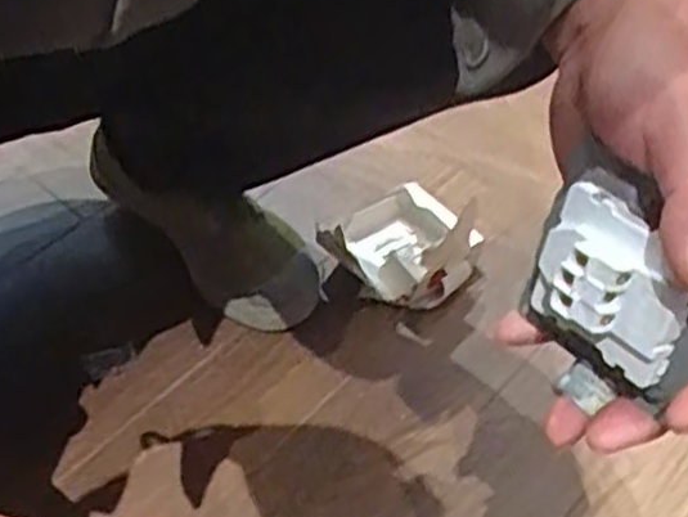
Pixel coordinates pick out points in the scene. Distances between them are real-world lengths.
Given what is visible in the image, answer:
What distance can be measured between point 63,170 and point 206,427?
0.401 metres

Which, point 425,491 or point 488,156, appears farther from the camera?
point 488,156

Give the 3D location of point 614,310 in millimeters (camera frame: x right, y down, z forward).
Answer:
(96, 19, 335)

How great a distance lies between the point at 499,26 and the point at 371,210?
48.1 centimetres

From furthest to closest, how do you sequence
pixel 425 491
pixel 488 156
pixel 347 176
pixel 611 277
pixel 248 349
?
pixel 488 156 → pixel 347 176 → pixel 248 349 → pixel 425 491 → pixel 611 277

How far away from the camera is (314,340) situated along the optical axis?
85.2 centimetres

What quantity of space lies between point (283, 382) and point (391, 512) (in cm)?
15.4

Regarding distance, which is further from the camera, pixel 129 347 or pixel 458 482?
pixel 129 347

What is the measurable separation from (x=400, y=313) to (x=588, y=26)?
0.514 meters

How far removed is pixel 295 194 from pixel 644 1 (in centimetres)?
62.7

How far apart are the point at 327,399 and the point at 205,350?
12.1 centimetres

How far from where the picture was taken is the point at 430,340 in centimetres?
85.6

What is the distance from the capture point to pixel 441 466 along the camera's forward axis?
0.763m

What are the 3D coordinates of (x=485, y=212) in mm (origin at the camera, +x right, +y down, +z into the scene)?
(142, -46, 936)

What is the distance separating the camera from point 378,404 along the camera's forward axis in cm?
79.8

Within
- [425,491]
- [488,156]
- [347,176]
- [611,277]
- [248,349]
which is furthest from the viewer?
[488,156]

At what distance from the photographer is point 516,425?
782mm

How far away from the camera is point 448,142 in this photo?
1.114m

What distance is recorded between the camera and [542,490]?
74.7 cm

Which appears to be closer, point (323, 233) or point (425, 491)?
point (425, 491)

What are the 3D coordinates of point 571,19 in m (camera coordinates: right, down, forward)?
(0.093, -0.098, 0.383)

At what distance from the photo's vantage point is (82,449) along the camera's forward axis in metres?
0.755

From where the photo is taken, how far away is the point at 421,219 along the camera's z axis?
0.932 meters
